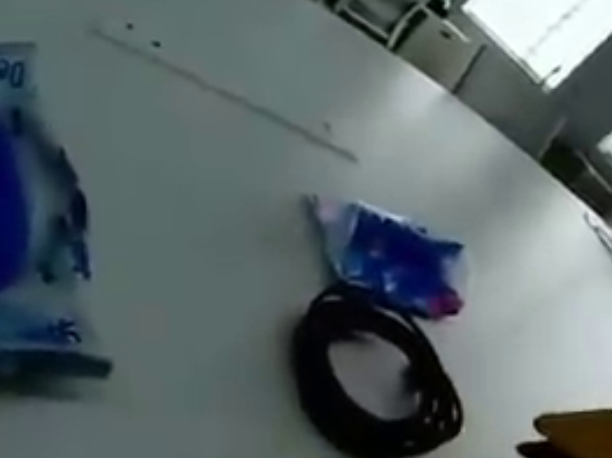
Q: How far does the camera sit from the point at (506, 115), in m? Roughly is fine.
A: 1.43 metres.
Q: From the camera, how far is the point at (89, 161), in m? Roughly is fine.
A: 0.27 metres.
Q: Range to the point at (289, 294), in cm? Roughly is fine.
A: 30 centimetres.
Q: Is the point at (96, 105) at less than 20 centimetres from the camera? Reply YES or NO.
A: NO.
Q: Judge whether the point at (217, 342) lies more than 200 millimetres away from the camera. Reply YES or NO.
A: YES.
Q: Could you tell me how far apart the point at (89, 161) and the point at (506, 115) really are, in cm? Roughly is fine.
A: 142 centimetres.
